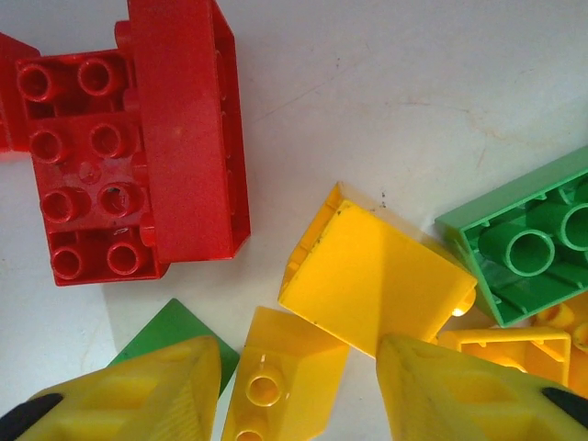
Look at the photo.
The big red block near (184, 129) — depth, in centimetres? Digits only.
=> 8.4
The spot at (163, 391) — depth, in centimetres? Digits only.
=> 6.5
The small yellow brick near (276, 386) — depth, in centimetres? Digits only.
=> 9.4
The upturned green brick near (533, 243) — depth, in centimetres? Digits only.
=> 9.9
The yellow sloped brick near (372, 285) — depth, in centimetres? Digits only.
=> 8.9
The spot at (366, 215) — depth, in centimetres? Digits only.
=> 8.7
